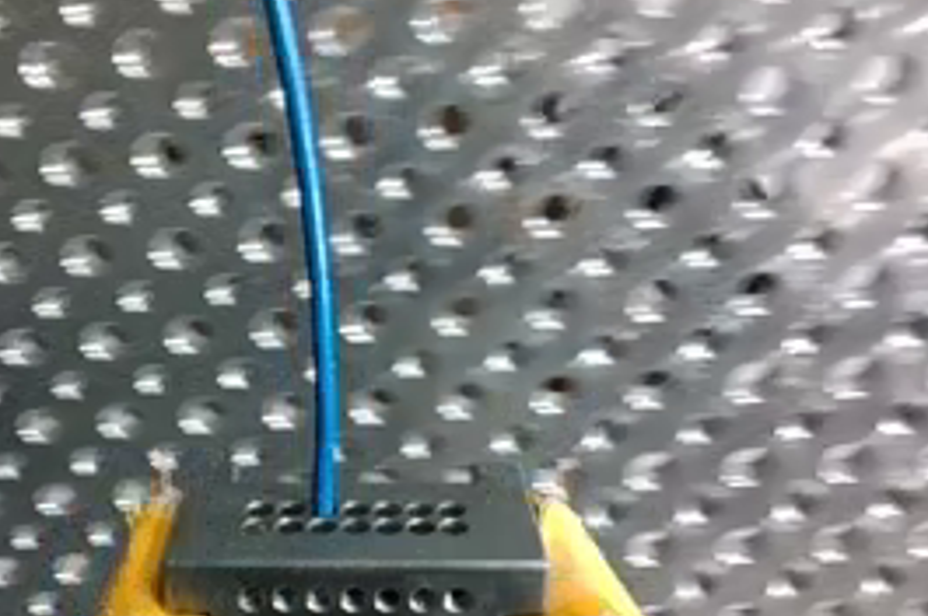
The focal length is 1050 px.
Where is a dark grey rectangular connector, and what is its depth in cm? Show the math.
Location: (407, 572)
Endpoints: (165, 562), (540, 553)
Apparent size = √((540 − 165)² + (562 − 553)²) = 375 px
Real size ≈ 4.0 cm
Depth = focal length × real size / apparent size = 1050 × 4.0 / 375 = 11.2 cm
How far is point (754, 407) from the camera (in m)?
0.226
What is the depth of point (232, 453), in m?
0.248
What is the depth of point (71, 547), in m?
0.265
